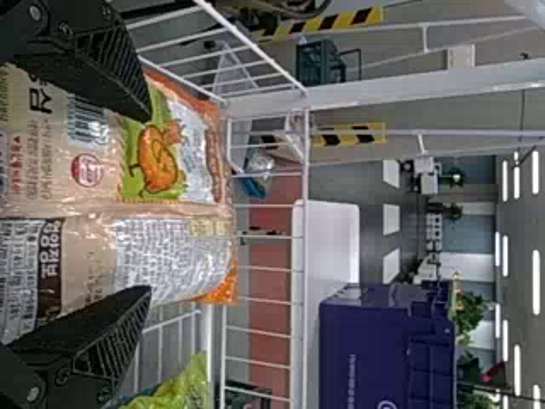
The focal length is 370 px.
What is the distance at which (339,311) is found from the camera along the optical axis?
926 mm

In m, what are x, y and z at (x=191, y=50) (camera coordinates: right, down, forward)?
(-0.388, -0.746, 1.800)

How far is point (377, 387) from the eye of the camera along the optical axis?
871 millimetres

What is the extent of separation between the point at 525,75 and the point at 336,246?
0.90 metres

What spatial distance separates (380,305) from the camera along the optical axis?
0.89 meters

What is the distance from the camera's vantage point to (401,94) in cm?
26.3

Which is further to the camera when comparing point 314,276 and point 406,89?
point 314,276

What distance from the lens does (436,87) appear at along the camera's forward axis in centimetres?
25.2

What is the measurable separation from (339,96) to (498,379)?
269.16 inches

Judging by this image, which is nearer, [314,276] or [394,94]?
[394,94]

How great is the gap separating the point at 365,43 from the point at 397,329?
5.214ft

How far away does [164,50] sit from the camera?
1628 millimetres

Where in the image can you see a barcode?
(87, 120)

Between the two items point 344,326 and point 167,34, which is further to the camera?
point 167,34

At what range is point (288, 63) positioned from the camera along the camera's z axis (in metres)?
2.16

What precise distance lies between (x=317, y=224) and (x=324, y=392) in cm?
43.3

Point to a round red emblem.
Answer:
(87, 171)

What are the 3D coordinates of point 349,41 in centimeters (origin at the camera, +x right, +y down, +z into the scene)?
(42.2, -88.3, 196.9)

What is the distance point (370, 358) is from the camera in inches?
34.73
